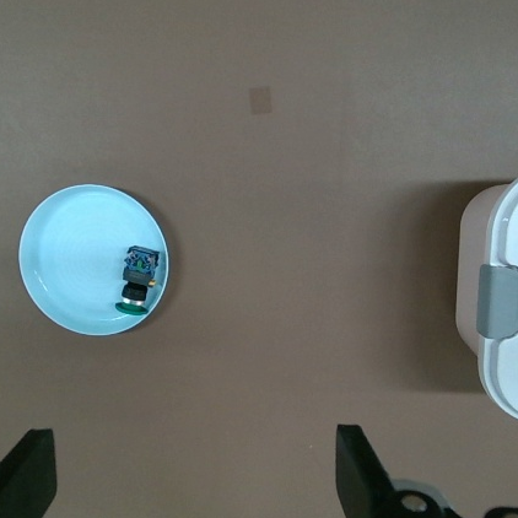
width (the light blue plate):
18.3 cm
the light blue plate distance to camera:
58.1 cm
